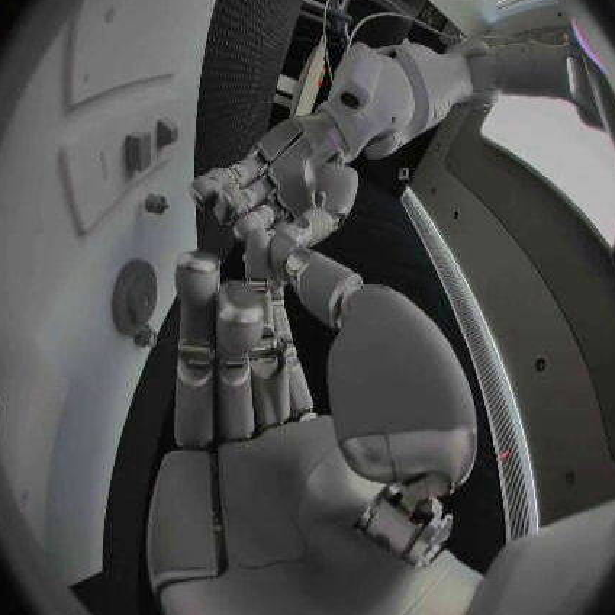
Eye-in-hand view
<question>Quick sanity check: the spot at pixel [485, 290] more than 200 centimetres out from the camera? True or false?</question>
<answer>False</answer>
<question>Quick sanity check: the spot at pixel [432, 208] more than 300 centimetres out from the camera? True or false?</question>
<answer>False</answer>
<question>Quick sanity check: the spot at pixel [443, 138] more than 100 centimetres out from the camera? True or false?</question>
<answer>True</answer>
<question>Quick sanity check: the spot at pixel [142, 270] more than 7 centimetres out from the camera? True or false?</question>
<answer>True</answer>
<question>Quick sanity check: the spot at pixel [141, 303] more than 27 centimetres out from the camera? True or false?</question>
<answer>False</answer>
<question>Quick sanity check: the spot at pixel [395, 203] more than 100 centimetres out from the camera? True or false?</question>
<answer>True</answer>
